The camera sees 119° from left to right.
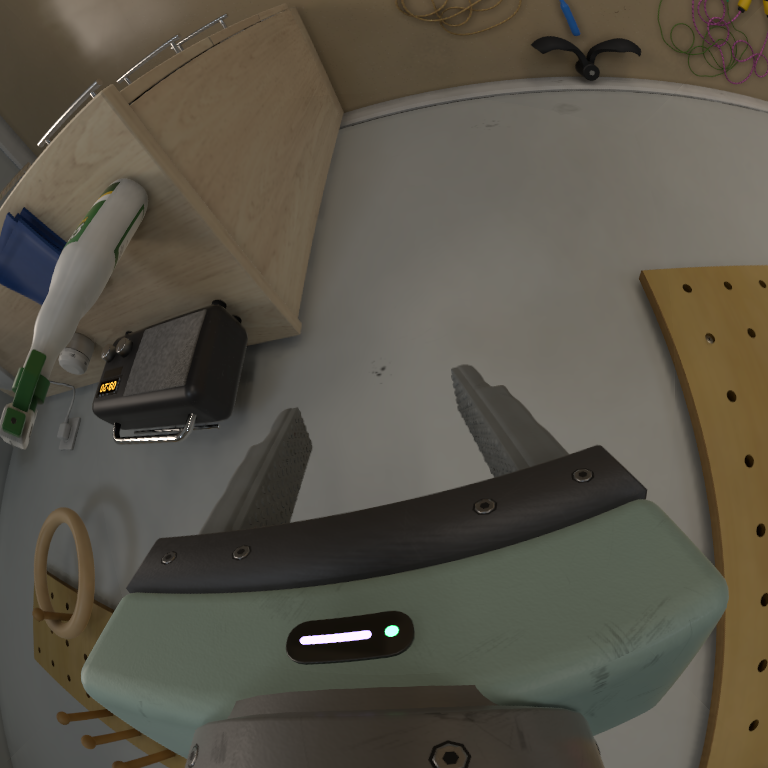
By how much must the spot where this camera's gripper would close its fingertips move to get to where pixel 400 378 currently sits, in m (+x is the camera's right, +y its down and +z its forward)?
(0.024, -0.020, 0.289)

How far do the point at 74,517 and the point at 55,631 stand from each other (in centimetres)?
21.5

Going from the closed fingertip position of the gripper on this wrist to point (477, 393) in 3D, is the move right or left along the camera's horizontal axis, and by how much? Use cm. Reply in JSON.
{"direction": "right", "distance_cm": 3.9}

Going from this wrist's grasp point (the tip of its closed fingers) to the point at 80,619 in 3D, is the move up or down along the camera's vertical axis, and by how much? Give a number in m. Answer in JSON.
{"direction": "down", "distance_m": 0.342}

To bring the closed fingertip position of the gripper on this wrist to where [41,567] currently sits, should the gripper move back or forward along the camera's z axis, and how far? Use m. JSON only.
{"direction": "forward", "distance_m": 0.230}

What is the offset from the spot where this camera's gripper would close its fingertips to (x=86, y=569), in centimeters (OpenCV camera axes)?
(-44.3, 26.5, 19.2)

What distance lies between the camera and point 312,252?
64.6cm

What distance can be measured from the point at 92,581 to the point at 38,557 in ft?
0.692

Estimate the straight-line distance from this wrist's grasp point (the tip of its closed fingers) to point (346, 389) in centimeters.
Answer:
31.0

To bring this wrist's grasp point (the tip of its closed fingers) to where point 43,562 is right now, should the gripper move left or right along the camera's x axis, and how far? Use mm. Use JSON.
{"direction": "left", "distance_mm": 634}

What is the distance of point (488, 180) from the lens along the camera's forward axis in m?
0.605

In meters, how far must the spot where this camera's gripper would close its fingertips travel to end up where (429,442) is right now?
0.253

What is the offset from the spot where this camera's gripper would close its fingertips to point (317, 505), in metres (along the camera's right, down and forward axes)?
(-0.079, 0.136, 0.245)

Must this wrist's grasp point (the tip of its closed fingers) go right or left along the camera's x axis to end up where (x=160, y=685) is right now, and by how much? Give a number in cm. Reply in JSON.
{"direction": "left", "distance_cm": 3.2}

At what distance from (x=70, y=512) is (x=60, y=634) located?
0.711 feet

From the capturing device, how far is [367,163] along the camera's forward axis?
2.455ft

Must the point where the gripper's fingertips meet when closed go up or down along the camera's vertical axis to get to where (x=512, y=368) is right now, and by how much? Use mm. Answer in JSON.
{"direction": "up", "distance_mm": 32}

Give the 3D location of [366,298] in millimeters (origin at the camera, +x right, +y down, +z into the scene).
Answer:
(-27, -130, 553)

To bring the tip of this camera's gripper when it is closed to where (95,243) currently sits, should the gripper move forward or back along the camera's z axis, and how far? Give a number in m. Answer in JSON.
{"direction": "forward", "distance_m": 0.048}

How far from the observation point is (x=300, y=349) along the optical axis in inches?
21.55
